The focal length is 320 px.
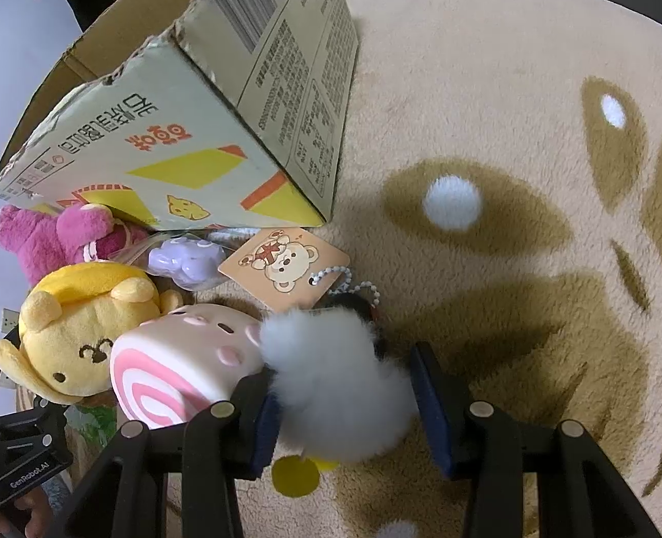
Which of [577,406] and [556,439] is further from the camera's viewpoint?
[577,406]

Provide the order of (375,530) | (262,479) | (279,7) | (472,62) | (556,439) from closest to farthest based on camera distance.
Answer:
(556,439)
(279,7)
(375,530)
(262,479)
(472,62)

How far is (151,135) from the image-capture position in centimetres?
7.9

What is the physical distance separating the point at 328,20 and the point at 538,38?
0.152m

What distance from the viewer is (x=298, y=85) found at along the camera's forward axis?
0.335 feet

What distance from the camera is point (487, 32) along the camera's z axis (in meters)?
0.154

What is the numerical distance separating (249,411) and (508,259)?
11.3 centimetres

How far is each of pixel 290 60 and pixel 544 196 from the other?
4.81 inches

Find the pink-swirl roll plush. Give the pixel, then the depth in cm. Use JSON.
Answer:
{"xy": [173, 369], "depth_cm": 9.4}

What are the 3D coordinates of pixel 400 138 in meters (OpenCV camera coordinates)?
(0.035, -0.067, 0.150)

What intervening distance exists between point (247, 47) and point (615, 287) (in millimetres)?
166

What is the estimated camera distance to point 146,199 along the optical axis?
0.422 ft

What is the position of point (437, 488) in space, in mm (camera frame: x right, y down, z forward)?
(43, 93, 104)

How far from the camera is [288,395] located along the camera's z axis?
8.9cm

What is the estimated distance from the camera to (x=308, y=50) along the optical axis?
0.106 metres

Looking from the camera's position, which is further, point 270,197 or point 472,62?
point 472,62

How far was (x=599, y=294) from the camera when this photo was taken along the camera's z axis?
3.91 inches

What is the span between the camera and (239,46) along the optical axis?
67 mm
